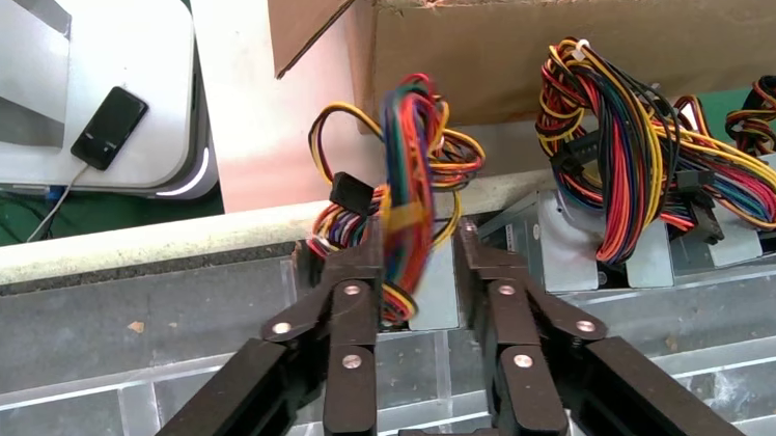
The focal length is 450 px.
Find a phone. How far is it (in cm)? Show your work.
Pixel: (108, 127)
Opposite edges: (86, 162), (133, 94)
Size in pixels = sqrt((133 - 86)^2 + (162 - 94)^2) = 83 px
Physical size ≈ 16.5 cm
Depth = focal length * physical size / size in pixels = 450 * 16.5 / 83 = 89.5 cm
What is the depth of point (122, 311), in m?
0.413
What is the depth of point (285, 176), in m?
0.526
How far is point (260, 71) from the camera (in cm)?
53.1
